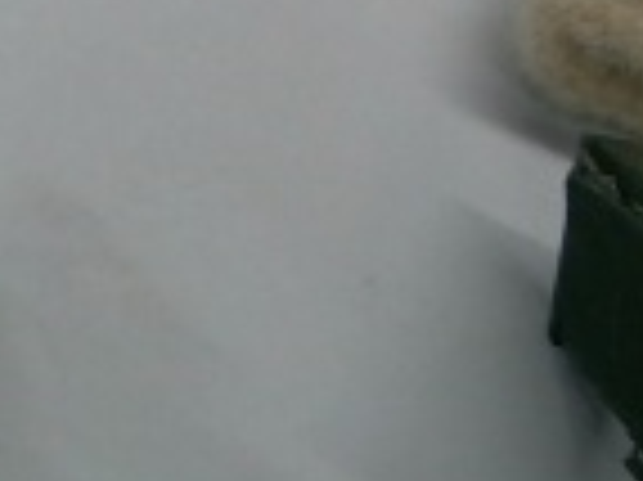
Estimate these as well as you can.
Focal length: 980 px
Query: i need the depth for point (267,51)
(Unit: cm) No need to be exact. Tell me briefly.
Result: Roughly 12 centimeters.
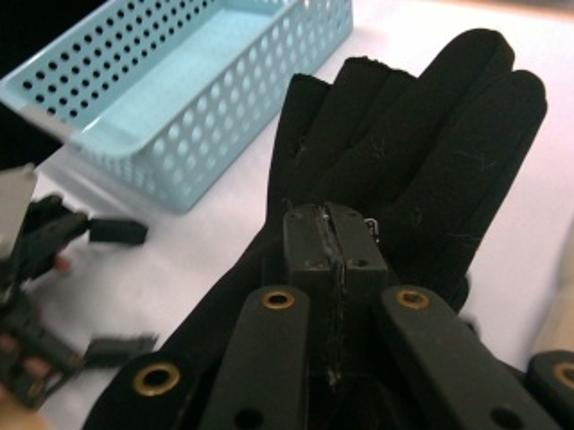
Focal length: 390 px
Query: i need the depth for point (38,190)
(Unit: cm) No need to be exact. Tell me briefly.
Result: Roughly 37 centimeters.
